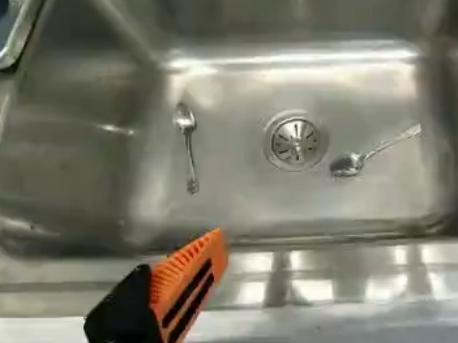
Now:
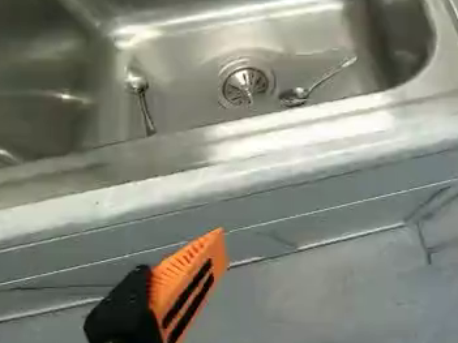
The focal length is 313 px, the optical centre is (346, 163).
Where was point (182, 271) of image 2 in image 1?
on the gripper
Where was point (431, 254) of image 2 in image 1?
out of view
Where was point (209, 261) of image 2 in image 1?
on the gripper
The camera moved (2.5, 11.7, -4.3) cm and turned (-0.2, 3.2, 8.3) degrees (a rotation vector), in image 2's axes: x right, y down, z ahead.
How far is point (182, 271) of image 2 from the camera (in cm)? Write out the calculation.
Same point in image 1: it moves with the camera, so can't triangulate
Depth by eye ≈ 13.8 cm
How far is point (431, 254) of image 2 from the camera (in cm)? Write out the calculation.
Same point in image 1: out of view, so can't triangulate
Depth by eye ≈ 106.8 cm
